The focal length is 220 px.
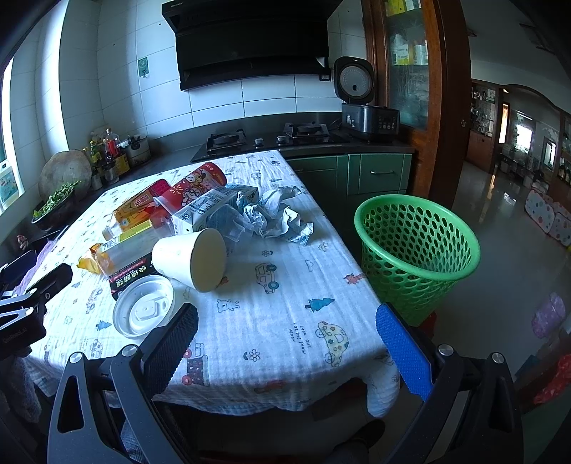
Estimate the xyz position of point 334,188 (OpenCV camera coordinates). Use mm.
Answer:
(238, -259, 1006)

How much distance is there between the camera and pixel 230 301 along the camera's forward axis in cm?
24.3

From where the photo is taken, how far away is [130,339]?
19.6 centimetres

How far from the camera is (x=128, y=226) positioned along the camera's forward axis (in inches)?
14.00

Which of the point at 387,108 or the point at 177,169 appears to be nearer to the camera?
the point at 177,169

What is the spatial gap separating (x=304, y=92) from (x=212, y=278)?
1352mm

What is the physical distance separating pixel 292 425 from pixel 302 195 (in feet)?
2.755

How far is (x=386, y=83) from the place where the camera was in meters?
1.000

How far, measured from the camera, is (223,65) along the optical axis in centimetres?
92.1

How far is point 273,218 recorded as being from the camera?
1.110 ft

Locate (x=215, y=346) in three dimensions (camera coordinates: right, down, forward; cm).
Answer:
(-7.0, 10.4, 19.7)

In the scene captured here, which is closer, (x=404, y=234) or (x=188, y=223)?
(x=188, y=223)

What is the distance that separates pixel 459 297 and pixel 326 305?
4.478 ft

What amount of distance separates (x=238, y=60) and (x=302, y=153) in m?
0.752

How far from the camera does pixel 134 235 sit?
27.8 centimetres

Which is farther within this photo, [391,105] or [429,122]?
[391,105]

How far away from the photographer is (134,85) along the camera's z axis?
862mm

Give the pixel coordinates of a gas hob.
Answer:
[264, 137]
